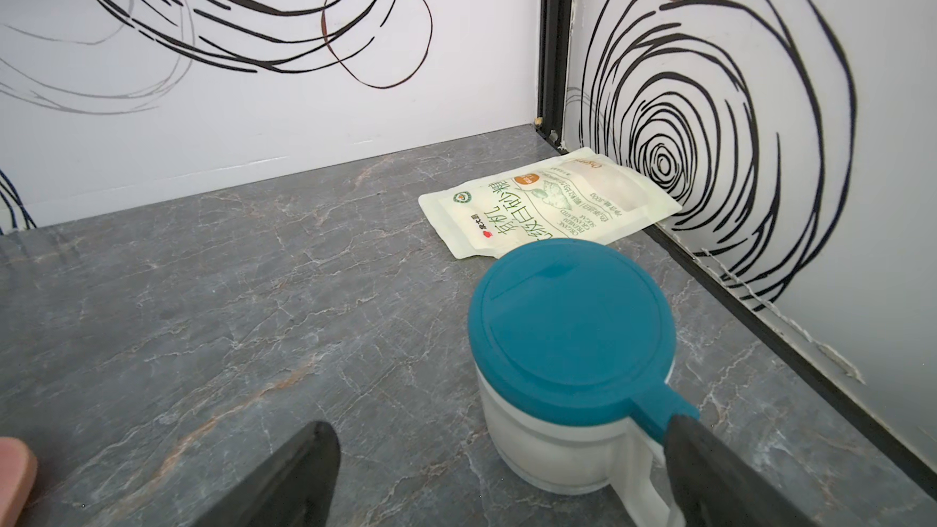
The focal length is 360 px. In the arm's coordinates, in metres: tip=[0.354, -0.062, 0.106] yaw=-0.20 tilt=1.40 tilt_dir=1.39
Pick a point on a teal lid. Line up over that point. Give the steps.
Teal lid: pixel (570, 311)
Where the gripper would land: below the picture
Gap right in the picture ≈ 0.029 m
Gap up in the picture ≈ 0.054 m
Picture right, in the arm's axes = (cos(yaw), sin(yaw)) = (cos(-0.20), sin(-0.20)) = (0.980, -0.199)
Picture up, in the arm's axes = (-sin(yaw), cos(yaw)) = (0.199, 0.980)
Move = gap right · picture right + gap up · picture up = 0.029 · (0.980, -0.199) + 0.054 · (0.199, 0.980) = (0.039, 0.047) m
Target = tip + move = (0.354, -0.062) + (0.039, 0.047) = (0.393, -0.015) m
Distance to move = √(0.039² + 0.047²) = 0.061 m
Lined up already (within 0.02 m)? 0.061 ≥ 0.02, so no
